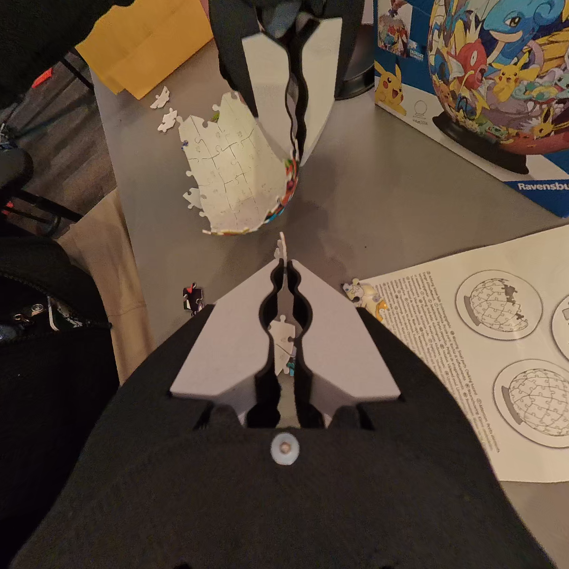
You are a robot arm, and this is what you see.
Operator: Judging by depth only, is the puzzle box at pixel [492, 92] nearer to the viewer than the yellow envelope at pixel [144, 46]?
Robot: Yes.
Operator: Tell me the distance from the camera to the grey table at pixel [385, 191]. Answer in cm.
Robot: 22.2
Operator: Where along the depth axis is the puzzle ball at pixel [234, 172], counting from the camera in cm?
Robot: 24.8
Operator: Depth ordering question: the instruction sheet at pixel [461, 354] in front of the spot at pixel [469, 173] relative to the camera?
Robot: Yes.
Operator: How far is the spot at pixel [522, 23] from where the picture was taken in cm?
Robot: 11.8
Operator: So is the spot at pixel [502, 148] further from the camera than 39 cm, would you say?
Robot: No.
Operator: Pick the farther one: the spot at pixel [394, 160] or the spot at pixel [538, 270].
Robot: spot at pixel [394, 160]
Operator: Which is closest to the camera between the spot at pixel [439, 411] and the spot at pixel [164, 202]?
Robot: spot at pixel [439, 411]
